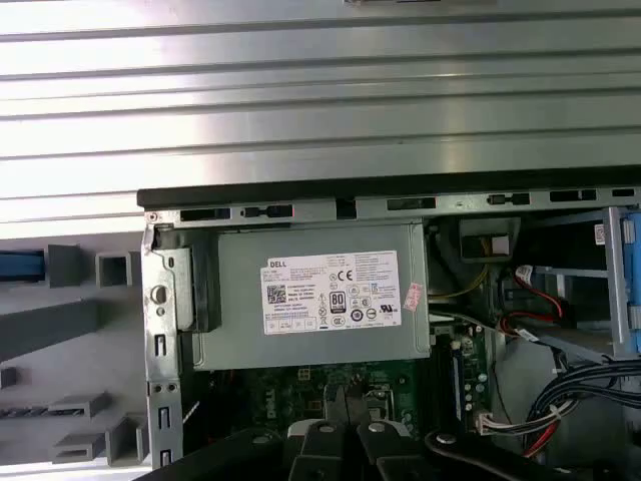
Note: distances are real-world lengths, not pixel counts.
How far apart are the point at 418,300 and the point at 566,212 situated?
0.121m

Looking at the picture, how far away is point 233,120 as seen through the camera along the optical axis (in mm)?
383

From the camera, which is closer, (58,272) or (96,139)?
(58,272)

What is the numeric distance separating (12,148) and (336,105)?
316mm

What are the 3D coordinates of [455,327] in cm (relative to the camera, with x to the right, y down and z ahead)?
(12.4, 7.6, 36.4)

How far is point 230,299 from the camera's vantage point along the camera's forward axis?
221 mm

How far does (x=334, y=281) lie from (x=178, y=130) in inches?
9.90

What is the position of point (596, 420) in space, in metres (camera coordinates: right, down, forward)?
(0.265, 0.168, 0.376)

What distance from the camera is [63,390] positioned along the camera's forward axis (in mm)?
366

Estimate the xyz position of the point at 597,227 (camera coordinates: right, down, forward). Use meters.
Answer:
(0.168, -0.010, 0.238)

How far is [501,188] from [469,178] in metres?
0.019

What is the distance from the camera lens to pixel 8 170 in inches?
14.86

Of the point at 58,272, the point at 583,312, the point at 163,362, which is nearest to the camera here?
the point at 163,362

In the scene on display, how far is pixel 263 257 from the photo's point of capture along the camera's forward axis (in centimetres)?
22.2

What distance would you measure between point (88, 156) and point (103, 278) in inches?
5.01

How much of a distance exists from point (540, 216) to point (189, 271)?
0.253 meters

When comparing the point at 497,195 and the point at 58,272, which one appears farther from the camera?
the point at 58,272

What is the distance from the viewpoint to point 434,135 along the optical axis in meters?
0.387

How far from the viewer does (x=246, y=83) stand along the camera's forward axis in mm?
384

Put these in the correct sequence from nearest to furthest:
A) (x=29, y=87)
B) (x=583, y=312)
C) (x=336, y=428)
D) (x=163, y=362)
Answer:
(x=336, y=428) → (x=163, y=362) → (x=583, y=312) → (x=29, y=87)

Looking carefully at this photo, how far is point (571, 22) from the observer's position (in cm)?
39.2

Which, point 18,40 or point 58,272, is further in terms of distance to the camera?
point 18,40

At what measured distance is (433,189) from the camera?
215 millimetres
